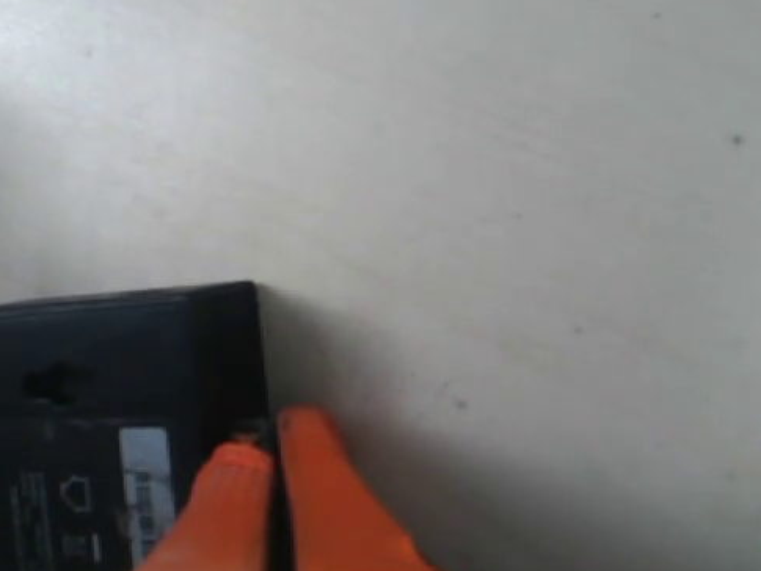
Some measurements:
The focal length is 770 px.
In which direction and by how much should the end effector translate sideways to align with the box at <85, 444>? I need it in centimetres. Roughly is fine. Left 3 centimetres.
